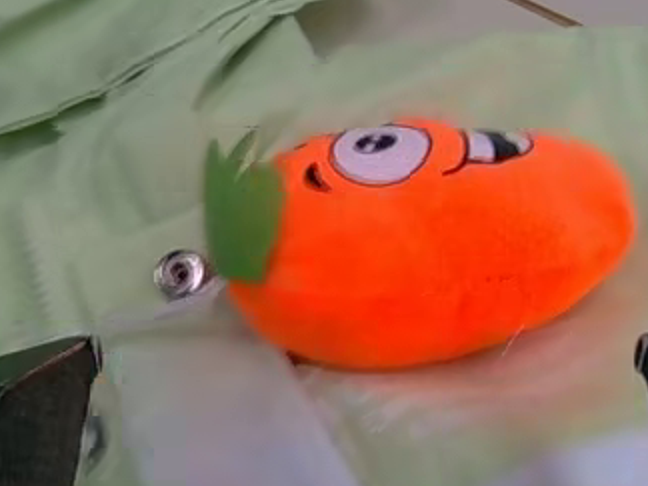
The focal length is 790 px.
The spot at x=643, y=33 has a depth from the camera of 224 millimeters.
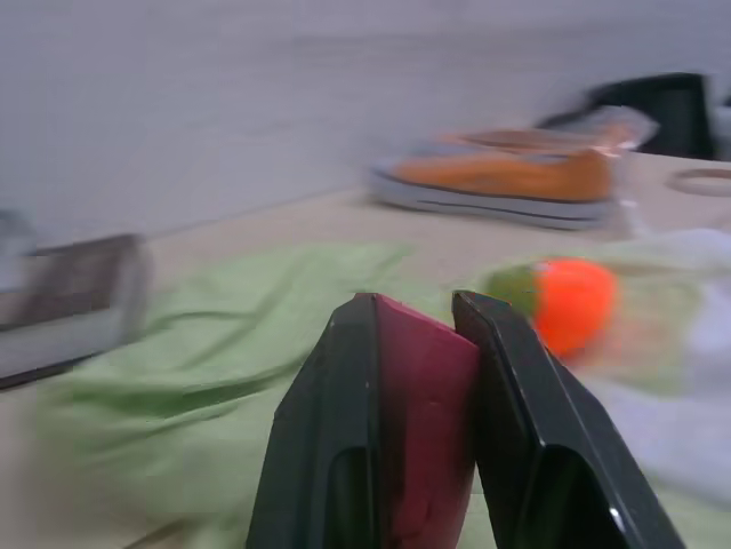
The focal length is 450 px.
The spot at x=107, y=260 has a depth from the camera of 359 millimeters.
